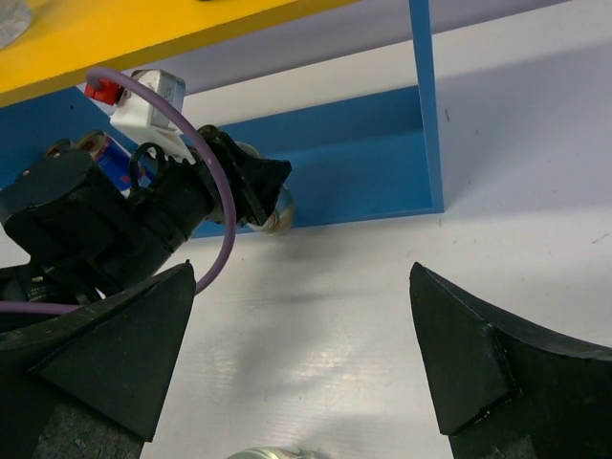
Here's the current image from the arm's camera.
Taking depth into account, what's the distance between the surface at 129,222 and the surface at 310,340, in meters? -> 0.227 meters
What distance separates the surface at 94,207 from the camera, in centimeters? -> 24.9 centimeters
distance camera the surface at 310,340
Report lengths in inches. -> 16.2 inches
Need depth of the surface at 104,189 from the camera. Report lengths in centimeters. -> 25.6 centimeters
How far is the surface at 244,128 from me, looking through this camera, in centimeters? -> 59.4 centimeters
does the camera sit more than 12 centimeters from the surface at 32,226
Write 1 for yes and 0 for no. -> 1
